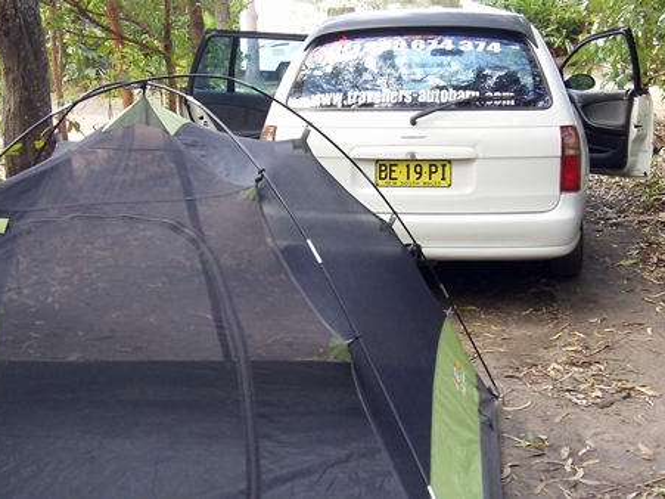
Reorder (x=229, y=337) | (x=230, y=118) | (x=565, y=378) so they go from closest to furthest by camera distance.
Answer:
(x=229, y=337)
(x=565, y=378)
(x=230, y=118)

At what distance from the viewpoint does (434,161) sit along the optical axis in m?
4.69

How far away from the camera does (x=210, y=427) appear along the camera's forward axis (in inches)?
127

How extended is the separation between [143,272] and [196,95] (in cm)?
397

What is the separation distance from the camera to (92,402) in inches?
134

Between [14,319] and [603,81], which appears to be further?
[603,81]

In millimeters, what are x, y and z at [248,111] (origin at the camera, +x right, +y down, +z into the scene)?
(-657, -1078, 6830)

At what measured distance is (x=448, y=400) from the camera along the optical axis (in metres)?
3.21

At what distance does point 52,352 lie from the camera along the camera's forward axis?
3249 mm

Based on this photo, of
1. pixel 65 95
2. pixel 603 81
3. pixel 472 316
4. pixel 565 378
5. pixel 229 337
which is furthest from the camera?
pixel 65 95

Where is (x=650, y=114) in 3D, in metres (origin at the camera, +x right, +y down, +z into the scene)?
(2.31, -0.98, 6.35)

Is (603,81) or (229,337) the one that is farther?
(603,81)

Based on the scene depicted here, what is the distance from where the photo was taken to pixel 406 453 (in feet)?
8.58

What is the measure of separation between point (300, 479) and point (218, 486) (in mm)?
293

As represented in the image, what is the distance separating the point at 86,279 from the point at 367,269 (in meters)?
1.00

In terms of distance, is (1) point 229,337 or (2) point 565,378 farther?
(2) point 565,378

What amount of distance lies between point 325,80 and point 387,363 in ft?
8.40

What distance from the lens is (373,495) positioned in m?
2.75

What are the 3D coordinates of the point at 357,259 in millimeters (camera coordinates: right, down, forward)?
(90, 34, 3131)

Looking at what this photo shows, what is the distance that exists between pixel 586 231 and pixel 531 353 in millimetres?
2819

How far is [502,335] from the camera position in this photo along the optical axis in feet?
15.6

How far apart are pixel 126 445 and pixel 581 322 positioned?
110 inches

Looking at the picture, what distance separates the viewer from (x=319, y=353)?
289cm
